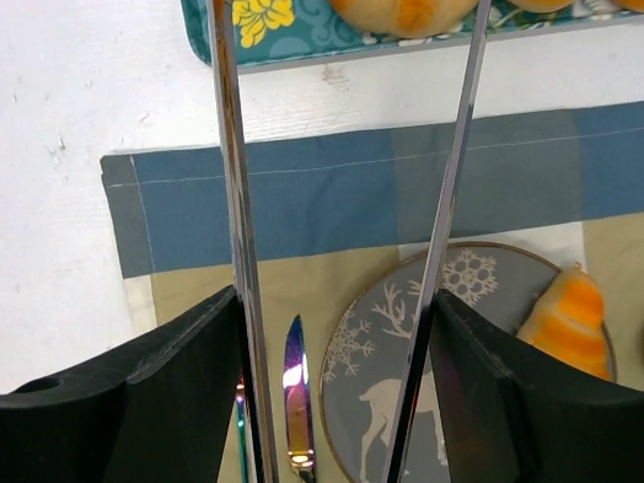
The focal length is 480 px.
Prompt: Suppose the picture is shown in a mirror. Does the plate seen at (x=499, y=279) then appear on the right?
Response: No

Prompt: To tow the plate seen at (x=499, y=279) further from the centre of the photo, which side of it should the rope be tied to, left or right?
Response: Right

